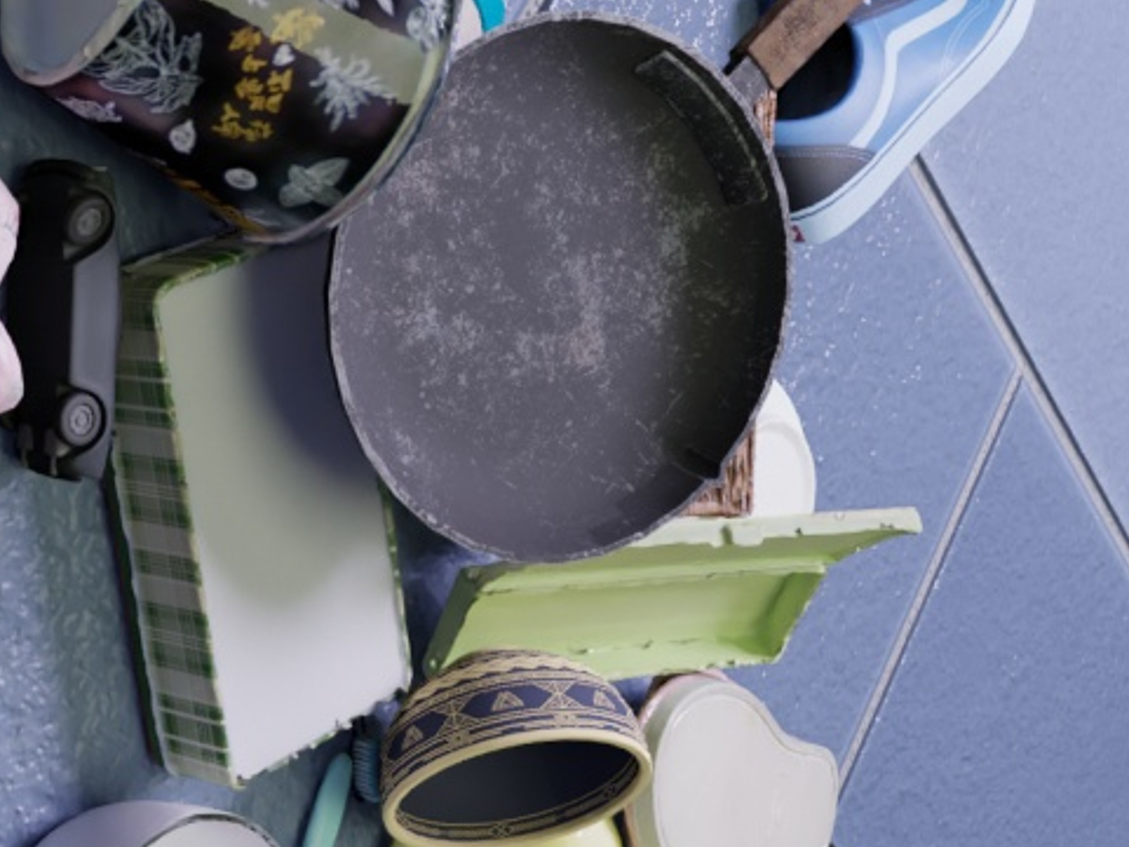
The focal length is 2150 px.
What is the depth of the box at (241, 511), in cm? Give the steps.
Edge pixels: (213, 238), (294, 759)
True span ≈ 20.4 cm
Apparent span = √((294 - 213)² + (759 - 238)²) = 527 px
Depth = focal length · true span / apparent span = 2150 · 20.4 / 527 = 83.2 cm
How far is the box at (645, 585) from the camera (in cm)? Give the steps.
Edge pixels: (453, 582), (919, 529)
True span ≈ 20.4 cm
Apparent span = √((919 - 453)² + (582 - 529)²) = 469 px
Depth = focal length · true span / apparent span = 2150 · 20.4 / 469 = 93.5 cm
